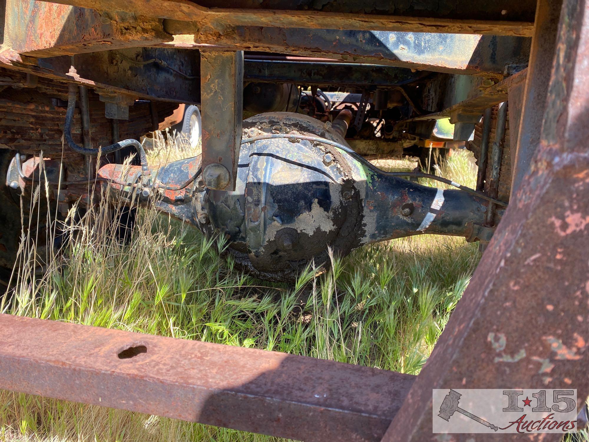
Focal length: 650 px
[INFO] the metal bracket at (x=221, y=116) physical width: 0.08 m.
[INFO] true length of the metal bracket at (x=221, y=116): 0.27 m.
